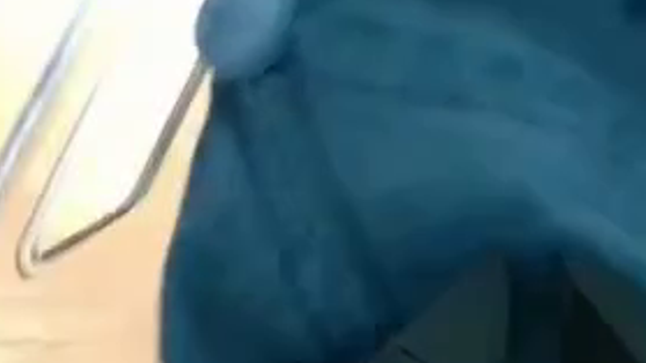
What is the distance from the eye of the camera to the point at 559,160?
0.111 metres

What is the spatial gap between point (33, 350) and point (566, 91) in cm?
14.3

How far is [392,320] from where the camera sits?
10.5cm

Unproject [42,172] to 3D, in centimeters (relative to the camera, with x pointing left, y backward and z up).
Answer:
(6.8, -20.1, 0.3)

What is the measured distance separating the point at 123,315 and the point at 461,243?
0.115 metres

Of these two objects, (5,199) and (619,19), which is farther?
(5,199)

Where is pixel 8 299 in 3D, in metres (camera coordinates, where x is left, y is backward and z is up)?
(0.075, -0.197, -0.028)

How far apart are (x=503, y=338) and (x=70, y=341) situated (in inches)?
5.67

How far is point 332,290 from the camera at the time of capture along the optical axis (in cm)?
10.8

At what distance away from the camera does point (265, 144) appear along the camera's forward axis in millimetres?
113

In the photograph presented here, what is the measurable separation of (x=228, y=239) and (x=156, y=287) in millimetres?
89

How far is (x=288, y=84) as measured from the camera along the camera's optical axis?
115mm

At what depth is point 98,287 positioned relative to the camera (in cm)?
19.6

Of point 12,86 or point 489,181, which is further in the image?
point 12,86

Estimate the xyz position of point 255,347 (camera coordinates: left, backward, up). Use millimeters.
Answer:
(9, -109, -23)

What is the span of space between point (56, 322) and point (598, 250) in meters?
0.139

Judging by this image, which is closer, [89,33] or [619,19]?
[619,19]

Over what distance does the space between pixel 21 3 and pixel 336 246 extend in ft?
0.452

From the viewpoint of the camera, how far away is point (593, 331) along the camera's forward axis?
0.261ft

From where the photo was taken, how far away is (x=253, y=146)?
0.371 ft

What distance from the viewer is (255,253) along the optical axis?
0.361ft
